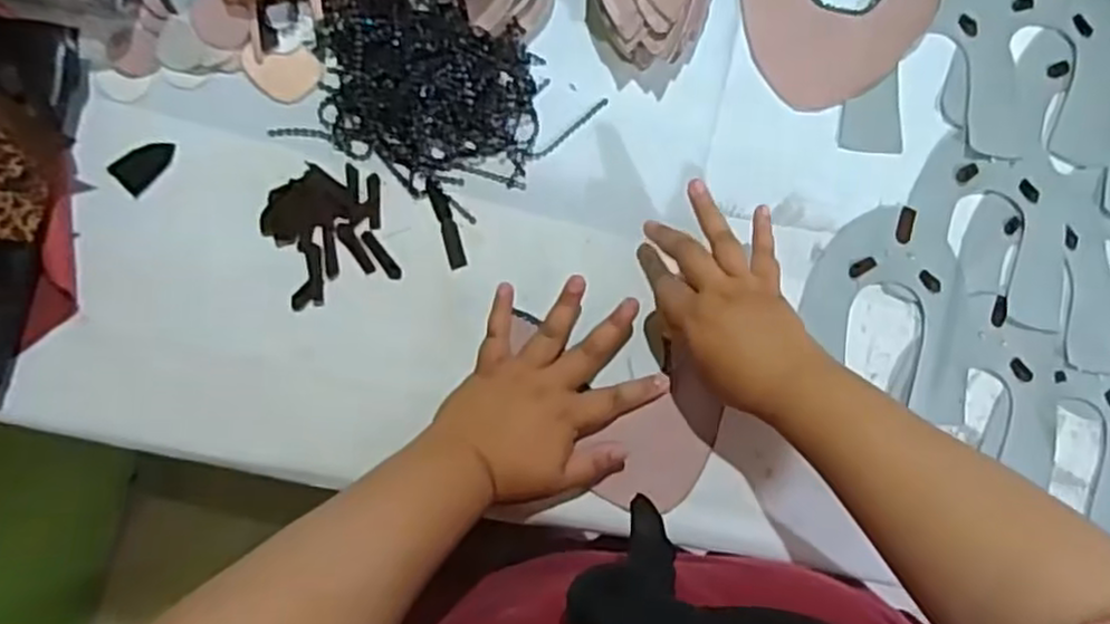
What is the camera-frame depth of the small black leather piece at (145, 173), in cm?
53.8
